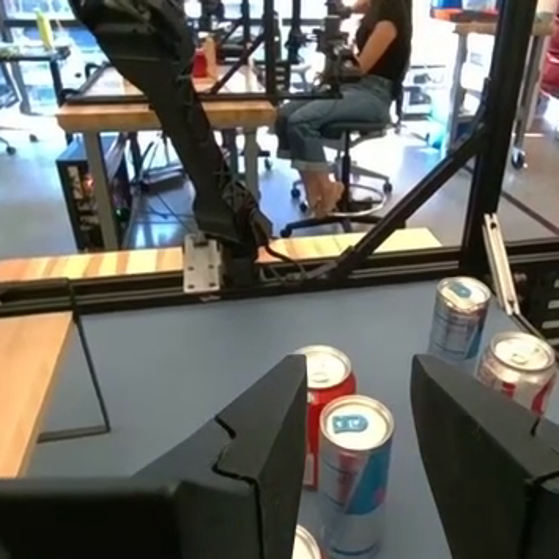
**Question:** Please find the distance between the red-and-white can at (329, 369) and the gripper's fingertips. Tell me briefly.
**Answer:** roughly 32.6 centimeters

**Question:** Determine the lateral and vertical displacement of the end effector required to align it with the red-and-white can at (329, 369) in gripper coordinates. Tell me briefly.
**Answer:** Shift 0.4 centimeters right and 15.7 centimeters down.

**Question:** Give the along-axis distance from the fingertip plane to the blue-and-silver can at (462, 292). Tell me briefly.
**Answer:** Approximately 39.8 centimeters.

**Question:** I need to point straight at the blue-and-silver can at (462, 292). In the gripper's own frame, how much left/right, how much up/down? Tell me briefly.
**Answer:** Shift 14.3 centimeters right and 12.9 centimeters down.

